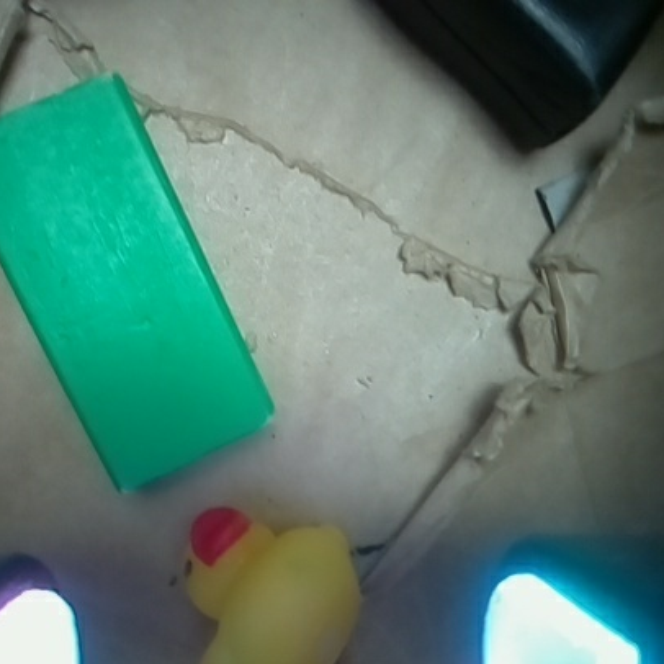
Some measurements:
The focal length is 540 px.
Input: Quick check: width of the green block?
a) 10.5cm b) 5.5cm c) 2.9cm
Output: c
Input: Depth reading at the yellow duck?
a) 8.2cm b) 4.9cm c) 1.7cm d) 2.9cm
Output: a
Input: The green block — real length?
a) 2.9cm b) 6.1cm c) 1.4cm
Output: b
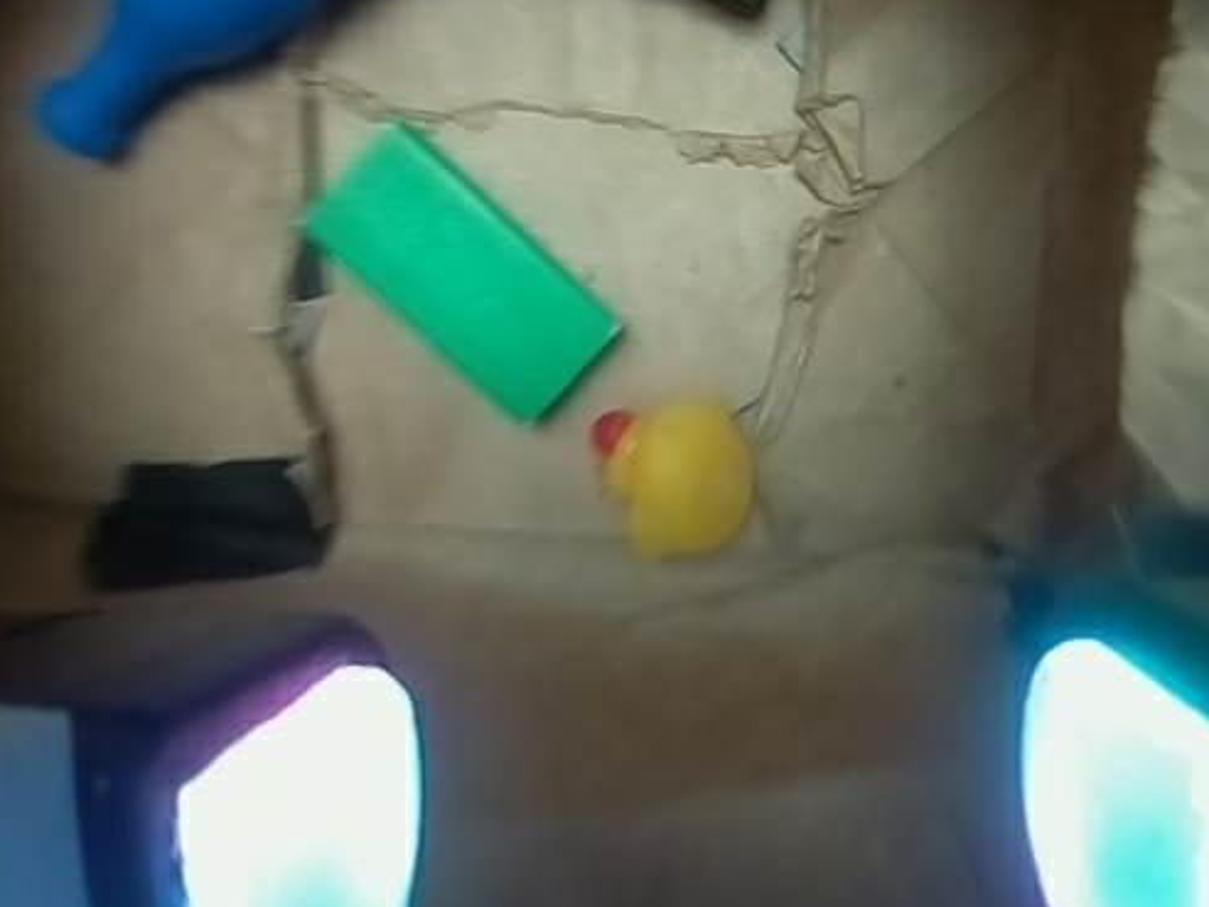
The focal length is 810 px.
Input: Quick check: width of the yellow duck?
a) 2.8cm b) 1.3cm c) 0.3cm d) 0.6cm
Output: a
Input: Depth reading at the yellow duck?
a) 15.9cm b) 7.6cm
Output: a
